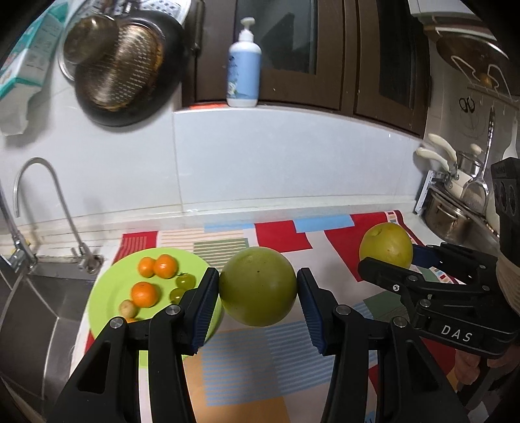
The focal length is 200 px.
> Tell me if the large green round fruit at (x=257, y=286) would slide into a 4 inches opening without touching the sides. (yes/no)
yes
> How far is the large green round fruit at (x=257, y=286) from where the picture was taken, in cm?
around 9.9 centimeters
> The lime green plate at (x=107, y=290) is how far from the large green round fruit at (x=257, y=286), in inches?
around 11.7 inches
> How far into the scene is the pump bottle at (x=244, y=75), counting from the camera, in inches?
around 11.1 inches
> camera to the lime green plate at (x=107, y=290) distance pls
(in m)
around 0.244 meters
